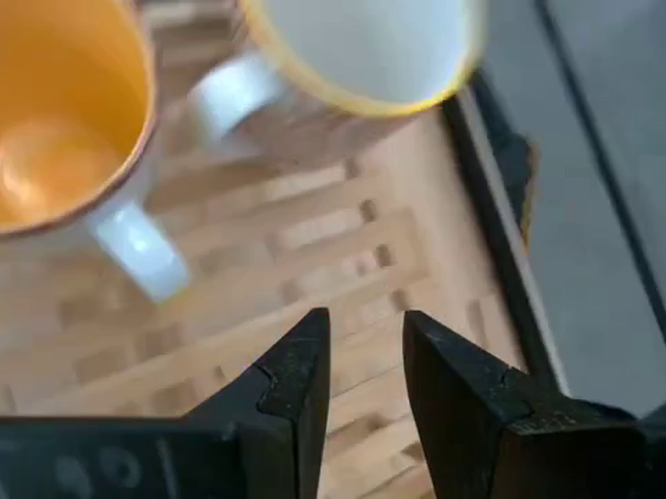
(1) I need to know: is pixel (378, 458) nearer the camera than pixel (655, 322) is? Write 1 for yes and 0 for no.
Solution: 1
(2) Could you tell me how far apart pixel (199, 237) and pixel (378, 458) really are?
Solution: My estimate is 14.9 centimetres.
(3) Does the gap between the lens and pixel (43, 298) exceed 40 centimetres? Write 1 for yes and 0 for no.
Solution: 0
